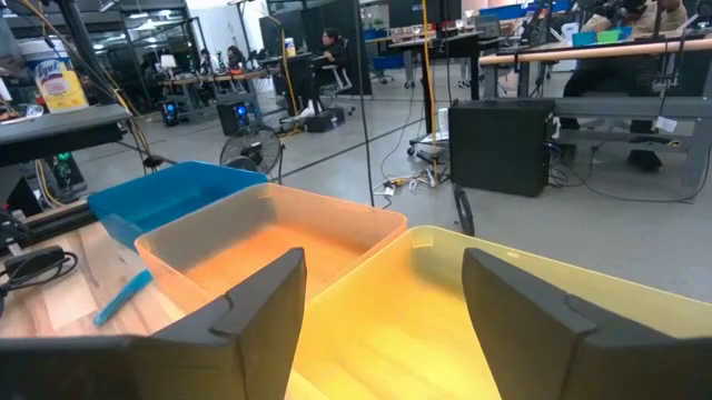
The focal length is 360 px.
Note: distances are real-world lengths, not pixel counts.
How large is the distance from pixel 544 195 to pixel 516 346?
2.520 meters

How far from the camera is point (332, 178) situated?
3.278 m

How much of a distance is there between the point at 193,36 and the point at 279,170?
3.064 m

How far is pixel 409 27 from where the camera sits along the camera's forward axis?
381.7cm

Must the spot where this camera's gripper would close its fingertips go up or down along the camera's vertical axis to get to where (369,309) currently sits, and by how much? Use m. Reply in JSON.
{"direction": "down", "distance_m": 0.075}

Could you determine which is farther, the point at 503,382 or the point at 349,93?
the point at 349,93

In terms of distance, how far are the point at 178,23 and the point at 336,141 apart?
295.5 cm

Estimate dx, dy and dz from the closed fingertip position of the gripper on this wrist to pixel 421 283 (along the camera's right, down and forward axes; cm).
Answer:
(5.8, 6.3, 24.9)

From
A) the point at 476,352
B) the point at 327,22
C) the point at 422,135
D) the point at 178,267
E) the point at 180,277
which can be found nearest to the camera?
the point at 476,352

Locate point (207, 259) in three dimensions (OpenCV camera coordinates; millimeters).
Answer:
(-187, 74, 465)

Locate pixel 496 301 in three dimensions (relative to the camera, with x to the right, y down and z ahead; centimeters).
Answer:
(3.4, 2.4, 8.5)

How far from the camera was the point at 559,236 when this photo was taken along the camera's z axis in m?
1.873

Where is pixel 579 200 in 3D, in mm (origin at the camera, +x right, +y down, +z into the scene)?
(1378, -11, 2171)

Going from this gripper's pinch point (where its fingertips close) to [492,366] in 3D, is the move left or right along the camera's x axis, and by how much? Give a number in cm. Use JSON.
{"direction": "right", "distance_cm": 2.4}

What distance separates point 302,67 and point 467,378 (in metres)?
5.167

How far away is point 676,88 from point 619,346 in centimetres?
273.3

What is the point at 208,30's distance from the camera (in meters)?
5.133

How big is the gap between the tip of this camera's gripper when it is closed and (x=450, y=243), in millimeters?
231

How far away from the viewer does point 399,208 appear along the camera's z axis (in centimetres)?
246.8

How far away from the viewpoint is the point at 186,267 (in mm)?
449

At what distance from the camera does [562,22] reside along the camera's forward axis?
2760 millimetres

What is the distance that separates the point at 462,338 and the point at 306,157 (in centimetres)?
380.5

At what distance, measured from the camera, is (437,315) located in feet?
1.053

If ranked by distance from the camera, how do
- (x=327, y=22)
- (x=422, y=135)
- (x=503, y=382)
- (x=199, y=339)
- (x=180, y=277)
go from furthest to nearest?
(x=327, y=22)
(x=422, y=135)
(x=180, y=277)
(x=503, y=382)
(x=199, y=339)

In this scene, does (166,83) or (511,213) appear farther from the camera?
(166,83)

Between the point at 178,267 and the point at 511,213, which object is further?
the point at 511,213

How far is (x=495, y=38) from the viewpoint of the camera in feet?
9.339
